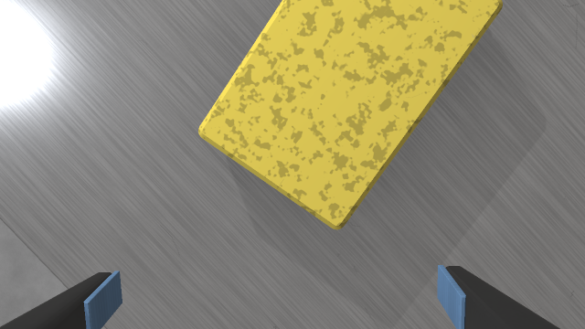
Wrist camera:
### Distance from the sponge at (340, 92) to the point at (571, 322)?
roughly 14.6 cm

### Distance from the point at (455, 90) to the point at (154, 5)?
roughly 13.5 cm

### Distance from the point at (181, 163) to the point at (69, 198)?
roughly 5.6 cm

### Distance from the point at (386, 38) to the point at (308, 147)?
roughly 4.9 cm

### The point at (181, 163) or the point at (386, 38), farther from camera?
the point at (181, 163)

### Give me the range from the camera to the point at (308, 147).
roughly 18.9 cm

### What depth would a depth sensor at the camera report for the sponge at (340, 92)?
roughly 18.6 cm

